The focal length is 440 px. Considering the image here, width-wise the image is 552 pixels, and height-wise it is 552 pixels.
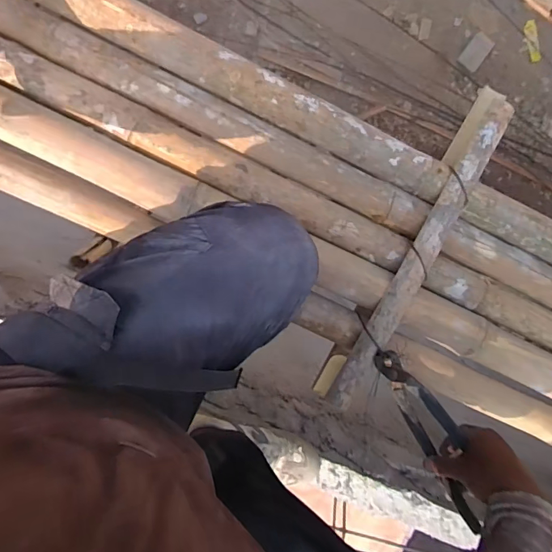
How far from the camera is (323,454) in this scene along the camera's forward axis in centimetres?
84.0

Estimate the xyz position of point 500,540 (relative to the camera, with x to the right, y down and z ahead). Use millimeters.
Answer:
(226, 267, 445)

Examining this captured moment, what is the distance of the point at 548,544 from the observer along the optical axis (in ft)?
1.41

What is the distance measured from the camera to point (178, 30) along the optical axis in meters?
0.56

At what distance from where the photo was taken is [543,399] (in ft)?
2.23

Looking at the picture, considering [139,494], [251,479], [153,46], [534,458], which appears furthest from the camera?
[534,458]

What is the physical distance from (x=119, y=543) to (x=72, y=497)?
0.03m

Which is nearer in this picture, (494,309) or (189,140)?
(189,140)

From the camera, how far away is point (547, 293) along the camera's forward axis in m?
0.65

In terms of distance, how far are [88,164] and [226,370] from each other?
321 millimetres

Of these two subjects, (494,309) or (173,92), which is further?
(494,309)

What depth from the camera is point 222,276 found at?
446 mm

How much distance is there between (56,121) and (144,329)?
1.037ft

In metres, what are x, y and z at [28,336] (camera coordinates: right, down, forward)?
(-0.246, 0.060, 0.438)

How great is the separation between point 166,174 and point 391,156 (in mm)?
307

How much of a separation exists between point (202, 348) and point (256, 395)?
46.5 cm

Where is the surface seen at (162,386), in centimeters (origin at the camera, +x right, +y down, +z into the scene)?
(-11.0, 10.8, 43.0)

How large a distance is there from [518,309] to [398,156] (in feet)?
0.95

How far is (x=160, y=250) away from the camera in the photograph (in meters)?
0.45

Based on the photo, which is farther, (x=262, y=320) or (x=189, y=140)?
(x=189, y=140)

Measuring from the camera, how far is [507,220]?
0.64 meters

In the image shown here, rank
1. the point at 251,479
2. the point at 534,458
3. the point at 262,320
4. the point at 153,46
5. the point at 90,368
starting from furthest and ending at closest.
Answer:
the point at 534,458, the point at 251,479, the point at 153,46, the point at 262,320, the point at 90,368

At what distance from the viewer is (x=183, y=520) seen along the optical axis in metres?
0.24
